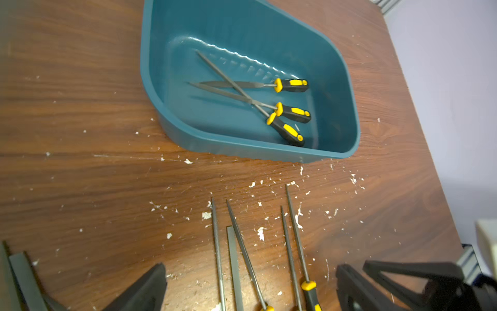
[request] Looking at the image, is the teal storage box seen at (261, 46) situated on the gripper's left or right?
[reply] right
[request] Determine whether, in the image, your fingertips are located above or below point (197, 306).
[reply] above
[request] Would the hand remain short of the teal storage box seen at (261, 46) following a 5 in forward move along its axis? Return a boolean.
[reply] true
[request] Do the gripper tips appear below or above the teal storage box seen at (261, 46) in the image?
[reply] below
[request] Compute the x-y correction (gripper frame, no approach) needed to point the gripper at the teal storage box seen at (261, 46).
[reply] 0.7 in to the right, then 4.7 in up
